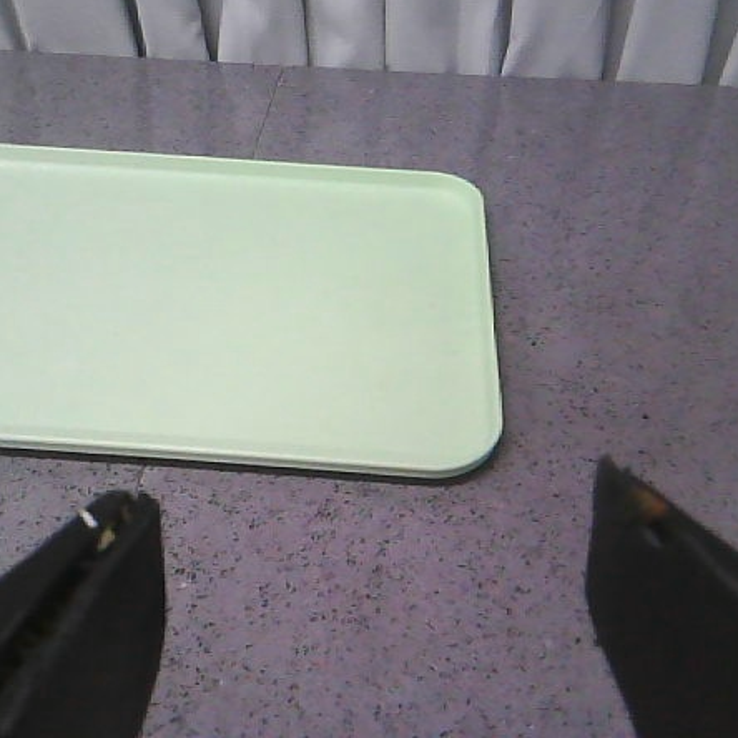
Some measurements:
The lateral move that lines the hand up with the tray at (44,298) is 7in left.
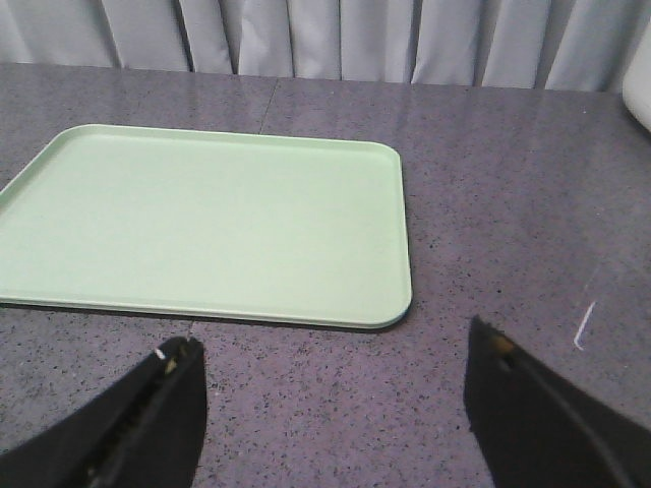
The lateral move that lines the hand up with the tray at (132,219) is 7in left.
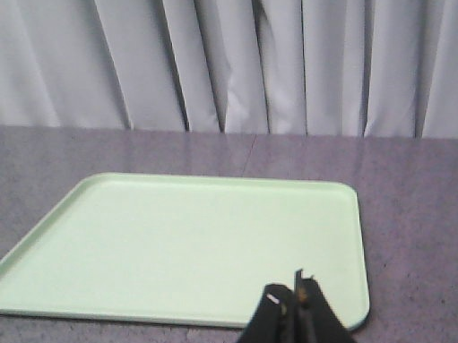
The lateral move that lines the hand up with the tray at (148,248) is 6in left.
